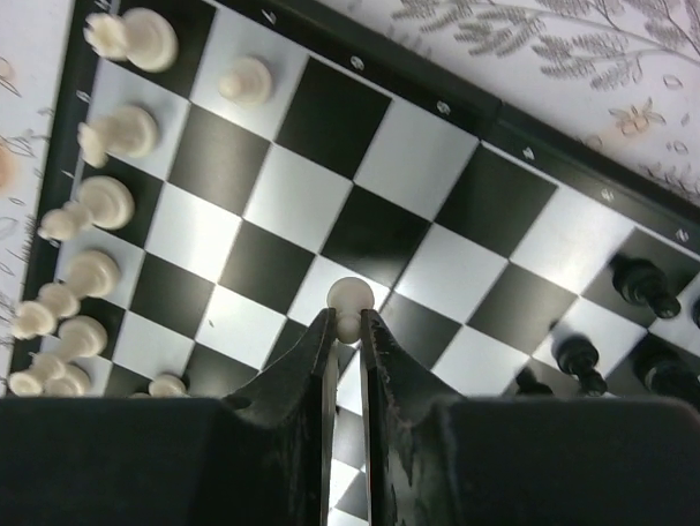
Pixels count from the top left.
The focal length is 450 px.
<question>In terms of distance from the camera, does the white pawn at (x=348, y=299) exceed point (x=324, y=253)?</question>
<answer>nope</answer>
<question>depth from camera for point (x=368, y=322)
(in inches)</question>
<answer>~5.1 inches</answer>
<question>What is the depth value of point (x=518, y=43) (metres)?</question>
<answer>~0.154 metres</answer>
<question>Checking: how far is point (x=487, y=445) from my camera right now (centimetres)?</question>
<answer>~3.5 centimetres</answer>
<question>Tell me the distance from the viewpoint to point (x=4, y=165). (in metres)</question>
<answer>~0.191 metres</answer>
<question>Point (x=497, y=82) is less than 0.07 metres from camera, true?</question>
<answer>nope</answer>
